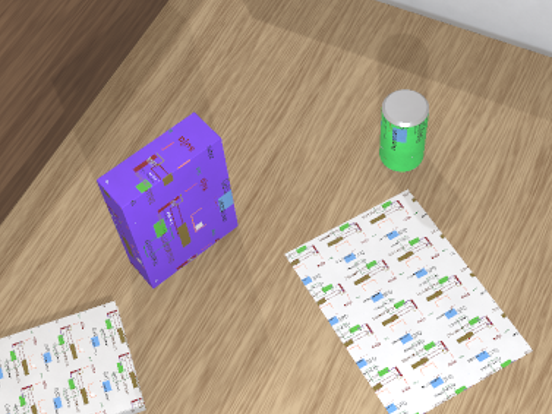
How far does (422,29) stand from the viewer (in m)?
1.56

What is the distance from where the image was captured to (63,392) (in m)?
1.25

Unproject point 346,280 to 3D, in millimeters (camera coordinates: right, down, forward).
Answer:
(99, 103, 1335)

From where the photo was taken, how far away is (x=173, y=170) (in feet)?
3.87

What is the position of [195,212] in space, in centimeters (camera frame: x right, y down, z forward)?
(-10.9, 0.8, 128.3)

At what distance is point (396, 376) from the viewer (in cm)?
125.6

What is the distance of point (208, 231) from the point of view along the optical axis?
1343 mm

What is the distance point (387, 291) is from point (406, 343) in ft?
0.26

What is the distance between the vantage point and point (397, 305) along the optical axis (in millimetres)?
1310

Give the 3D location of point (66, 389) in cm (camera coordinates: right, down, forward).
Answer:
(-27.9, 24.4, 125.5)

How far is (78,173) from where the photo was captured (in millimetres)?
1459

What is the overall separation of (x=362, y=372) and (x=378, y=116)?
0.42 meters

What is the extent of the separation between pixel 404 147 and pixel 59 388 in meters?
0.59

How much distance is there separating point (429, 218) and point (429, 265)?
0.251 feet

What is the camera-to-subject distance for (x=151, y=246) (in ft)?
4.15

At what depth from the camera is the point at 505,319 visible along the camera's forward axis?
1.29 meters
